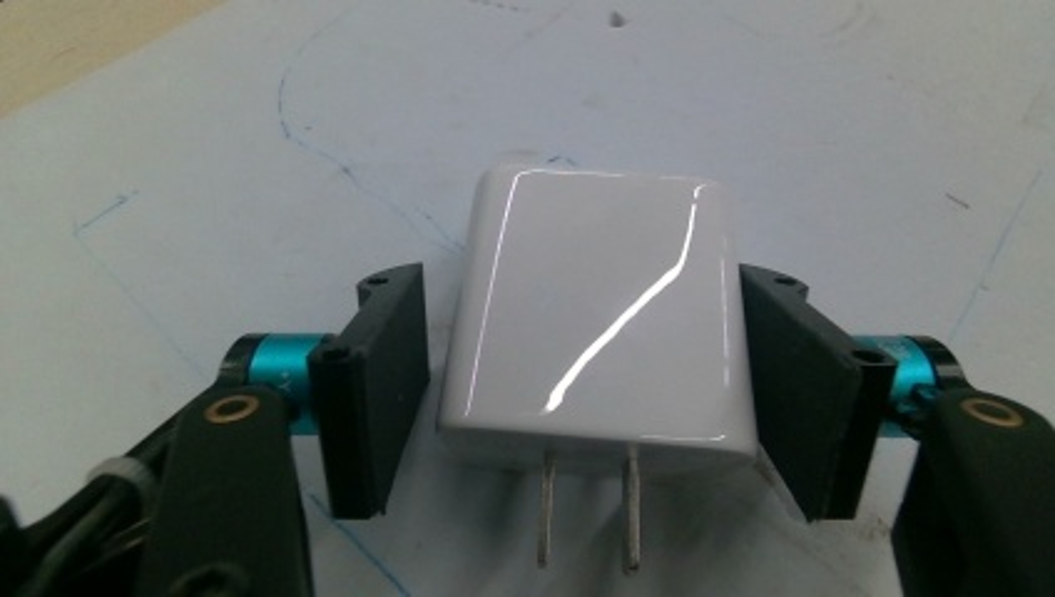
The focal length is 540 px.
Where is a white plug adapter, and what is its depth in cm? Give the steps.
Location: (598, 381)
Endpoints: (448, 359), (748, 381)
Apparent size = √((748 - 448)² + (381 - 359)²) = 301 px
Real size ≈ 4.3 cm
Distance from the camera = focal length × real size / apparent size = 540 × 4.3 / 301 = 7.7 cm
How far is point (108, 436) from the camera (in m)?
0.100
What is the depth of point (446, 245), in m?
0.115
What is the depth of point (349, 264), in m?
0.113
